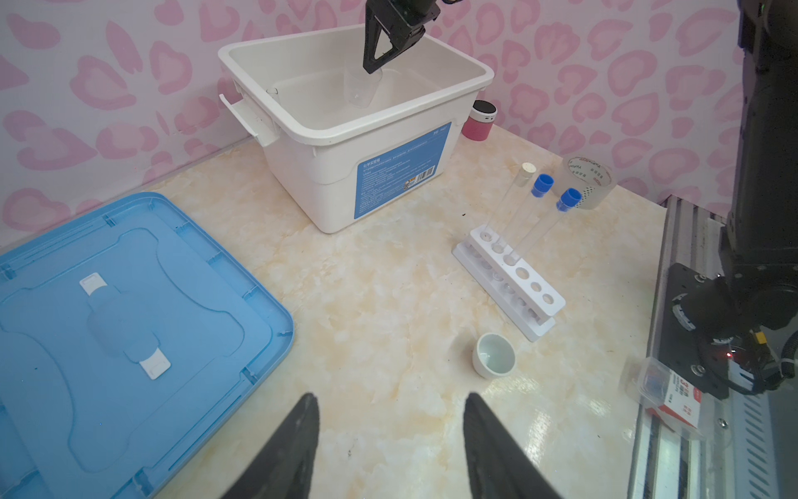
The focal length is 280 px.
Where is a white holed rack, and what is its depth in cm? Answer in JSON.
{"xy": [528, 298], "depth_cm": 34.1}
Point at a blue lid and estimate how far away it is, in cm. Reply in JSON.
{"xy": [145, 333], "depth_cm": 30.7}
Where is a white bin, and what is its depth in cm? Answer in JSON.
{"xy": [345, 160], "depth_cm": 32.0}
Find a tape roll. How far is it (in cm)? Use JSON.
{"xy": [594, 175], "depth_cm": 54.8}
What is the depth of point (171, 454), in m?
0.249
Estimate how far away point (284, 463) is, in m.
0.066
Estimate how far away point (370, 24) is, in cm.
34.3
